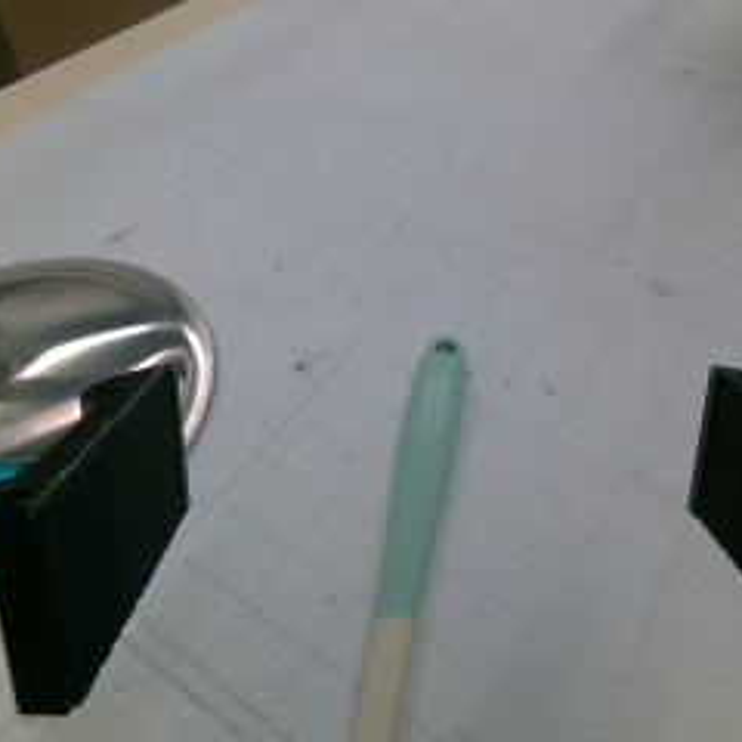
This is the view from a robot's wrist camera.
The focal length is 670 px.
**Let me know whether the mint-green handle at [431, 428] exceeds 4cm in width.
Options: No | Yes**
No

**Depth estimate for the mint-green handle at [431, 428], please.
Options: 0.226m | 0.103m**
0.226m

